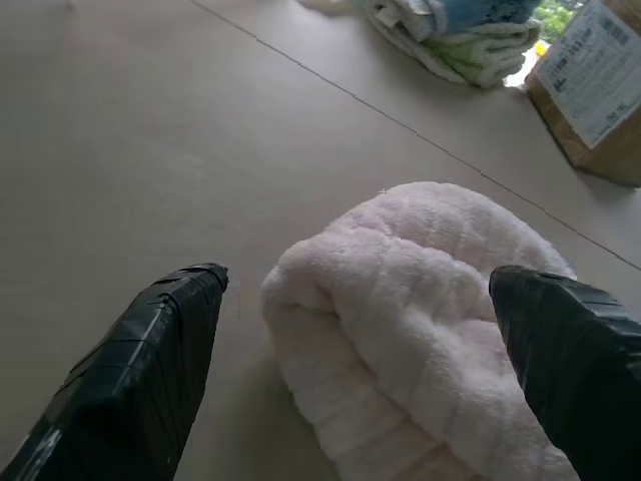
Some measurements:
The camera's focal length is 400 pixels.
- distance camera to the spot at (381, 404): 0.12 metres
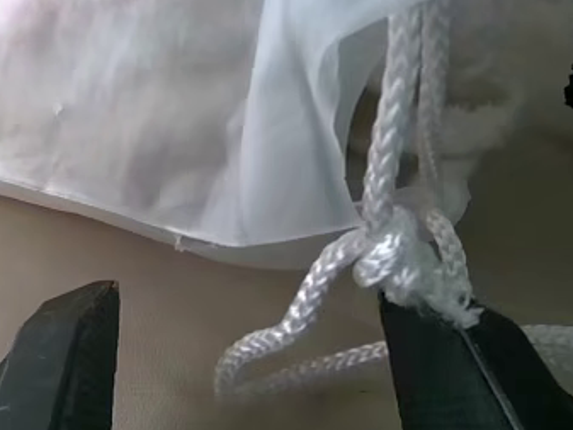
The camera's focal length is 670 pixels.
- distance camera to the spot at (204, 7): 0.09 metres
